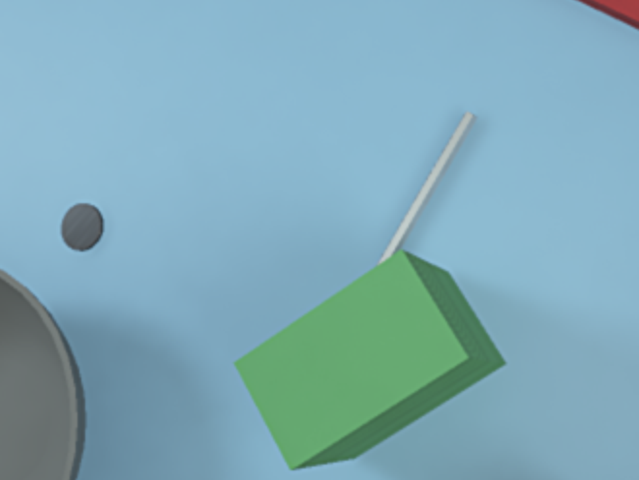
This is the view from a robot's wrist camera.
The camera's distance to the block @ x=368, y=362 comes out to 309 mm.
In camera coordinates, the coin @ x=82, y=227 has a depth of 428 mm.
In this image, the depth of the surface at x=372, y=95 is roughly 390 mm.
Between the surface at x=206, y=12 and the surface at x=578, y=453, the one closer to the camera is the surface at x=578, y=453.
The 3D distance between the surface at x=289, y=57 and the block @ x=368, y=362 comes to 152 mm.
Measured in 3D, the distance from the coin @ x=82, y=227 to the surface at x=578, y=453 is 227 mm.
The estimated depth of the surface at x=485, y=444 from the camera is 354 mm.
